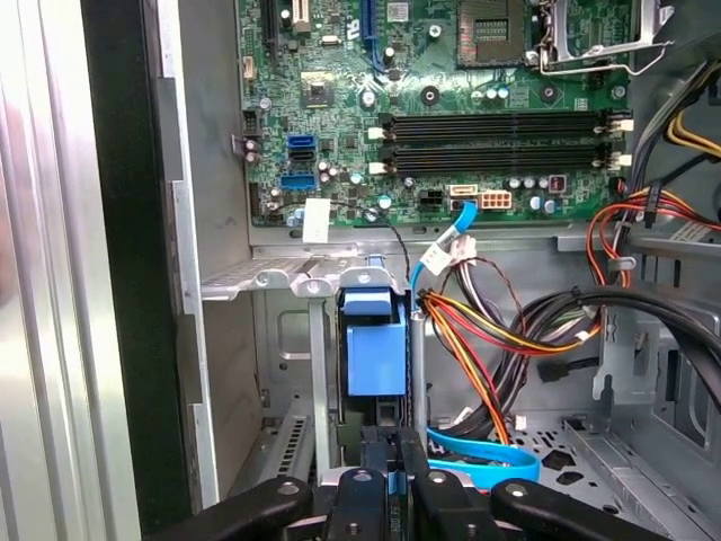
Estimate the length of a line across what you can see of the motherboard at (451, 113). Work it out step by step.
Physical size ≈ 24.1 cm
Edge pixels: (242, 113), (628, 113)
Size in pixels = 628 - 242 = 386 px
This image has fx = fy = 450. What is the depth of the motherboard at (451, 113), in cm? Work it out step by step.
Distance = focal length × physical size / size in pixels = 450 × 24.1 / 386 = 28.1 cm
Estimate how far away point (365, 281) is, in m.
0.158
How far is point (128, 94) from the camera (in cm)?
13.5
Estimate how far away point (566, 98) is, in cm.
28.3
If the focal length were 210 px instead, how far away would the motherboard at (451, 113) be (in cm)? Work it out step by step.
Distance = focal length × physical size / size in pixels = 210 × 24.1 / 386 = 13.1 cm
